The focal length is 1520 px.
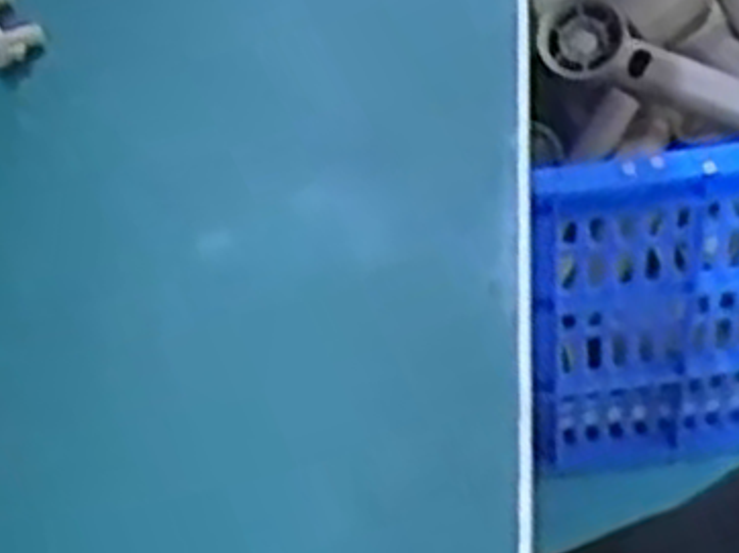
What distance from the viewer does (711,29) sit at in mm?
996

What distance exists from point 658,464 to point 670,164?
286 millimetres

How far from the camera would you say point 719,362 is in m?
0.923

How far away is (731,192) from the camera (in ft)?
2.540

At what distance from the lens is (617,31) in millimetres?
977

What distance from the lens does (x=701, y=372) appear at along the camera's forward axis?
3.063ft

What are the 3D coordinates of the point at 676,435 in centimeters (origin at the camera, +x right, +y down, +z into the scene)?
(20.0, 10.3, 98.8)

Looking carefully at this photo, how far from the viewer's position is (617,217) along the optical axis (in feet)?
2.656

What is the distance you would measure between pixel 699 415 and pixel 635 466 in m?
0.053

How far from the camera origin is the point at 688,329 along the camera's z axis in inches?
35.52

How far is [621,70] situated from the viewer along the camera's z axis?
3.174ft

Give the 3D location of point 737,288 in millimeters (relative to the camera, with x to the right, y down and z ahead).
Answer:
(213, 7, 875)

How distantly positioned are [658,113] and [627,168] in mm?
222

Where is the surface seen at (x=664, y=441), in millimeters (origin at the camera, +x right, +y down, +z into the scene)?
(192, 107, 988)

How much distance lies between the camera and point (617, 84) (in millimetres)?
964
